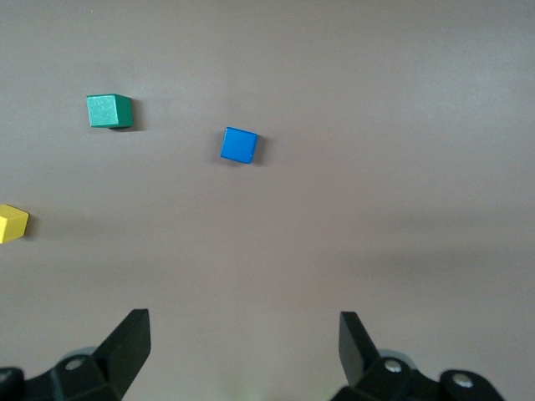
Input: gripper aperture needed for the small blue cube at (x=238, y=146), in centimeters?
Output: Somewhere near 5.0 cm.
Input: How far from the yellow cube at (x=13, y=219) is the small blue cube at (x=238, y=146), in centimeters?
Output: roughly 42.3 cm
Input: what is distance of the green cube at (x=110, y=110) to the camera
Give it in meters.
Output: Somewhere near 0.515 m.
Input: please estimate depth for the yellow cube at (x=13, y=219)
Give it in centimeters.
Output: I'd say 56.5 cm.
